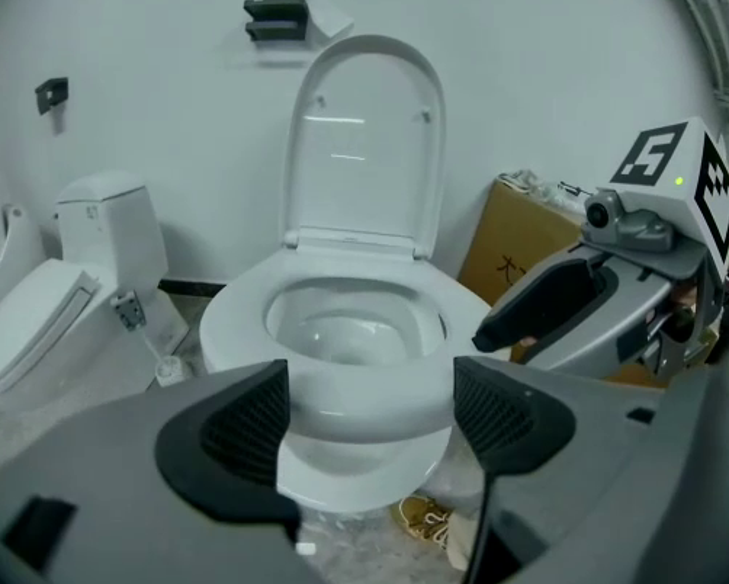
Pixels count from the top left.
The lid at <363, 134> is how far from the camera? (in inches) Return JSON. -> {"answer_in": 17.2}
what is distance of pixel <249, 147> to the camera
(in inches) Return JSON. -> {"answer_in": 22.7}
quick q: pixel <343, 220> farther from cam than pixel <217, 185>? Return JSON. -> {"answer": false}
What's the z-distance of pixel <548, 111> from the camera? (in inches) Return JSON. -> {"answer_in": 19.5}
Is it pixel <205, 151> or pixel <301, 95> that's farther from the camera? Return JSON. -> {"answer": "pixel <205, 151>"}
